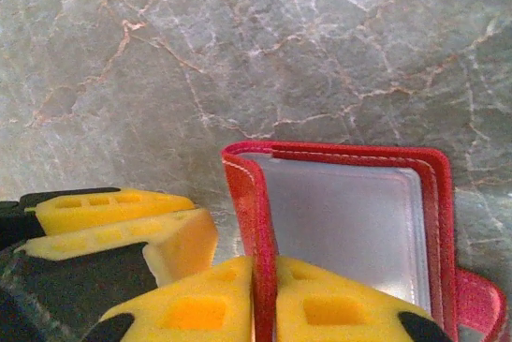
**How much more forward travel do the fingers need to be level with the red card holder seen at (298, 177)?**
about 37 millimetres

